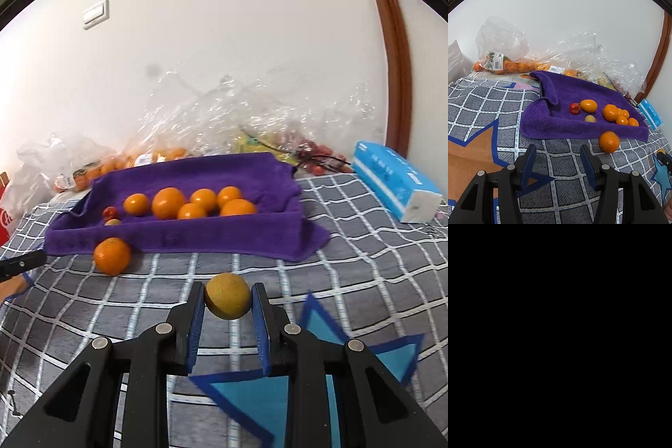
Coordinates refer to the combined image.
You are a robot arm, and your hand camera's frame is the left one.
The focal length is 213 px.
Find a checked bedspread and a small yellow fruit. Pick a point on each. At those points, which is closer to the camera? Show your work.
Checked bedspread: at (378, 275), depth ≈ 15.4 cm
Small yellow fruit: at (227, 295), depth ≈ 10.5 cm
Compare the depths: 10.5 < 15.4
Closer to the camera: small yellow fruit
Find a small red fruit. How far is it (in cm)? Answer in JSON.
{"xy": [110, 213], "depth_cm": 27.4}
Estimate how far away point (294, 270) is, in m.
0.18
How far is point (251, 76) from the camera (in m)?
0.39
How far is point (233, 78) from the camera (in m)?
0.40
